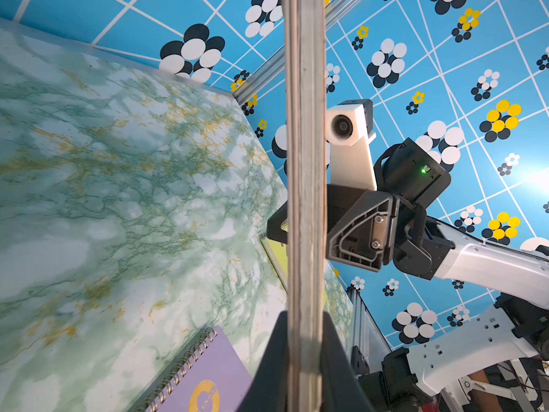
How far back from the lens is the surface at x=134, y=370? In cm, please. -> 24.0
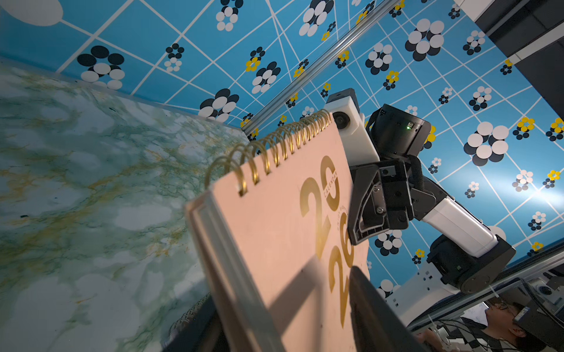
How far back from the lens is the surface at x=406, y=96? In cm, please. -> 78.4
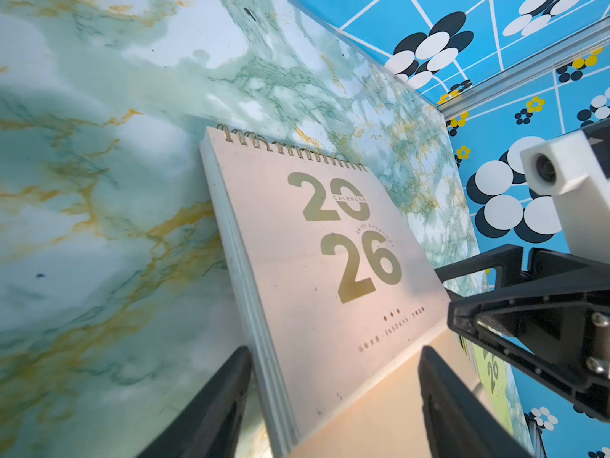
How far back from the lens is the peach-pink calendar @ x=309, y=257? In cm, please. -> 13.4
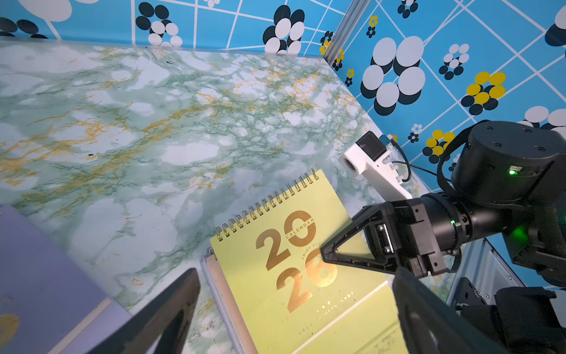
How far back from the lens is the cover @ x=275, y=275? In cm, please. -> 21.2
